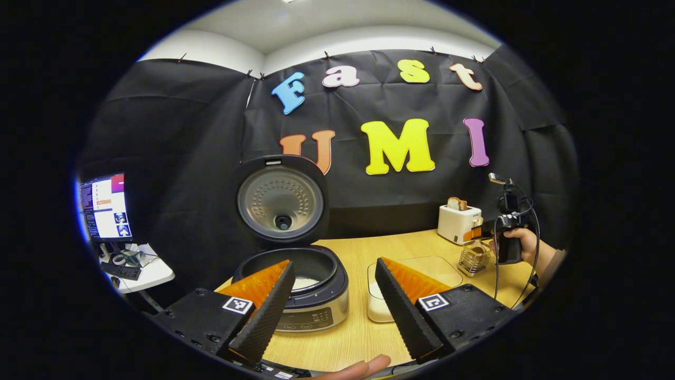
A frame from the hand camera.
I need the actual distance from the spot at <296, 133> to the spot at <212, 240>, not the on-screen one. Measure in inches. Leave out the unit. Answer: 31.8
Which is farther from the spot the photo was taken from, the spot at <466, 163> or the spot at <278, 237>? Answer: spot at <466, 163>
Which is farther from the spot the photo was taken from, the spot at <286, 211> or the spot at <212, 240>? Answer: spot at <212, 240>
Check which of the spot at <400, 81> and the spot at <239, 111> is farther from the camera. Answer: spot at <239, 111>
depth from camera for the spot at <296, 133>
Measure in inches. Leave out the unit. Answer: 33.1
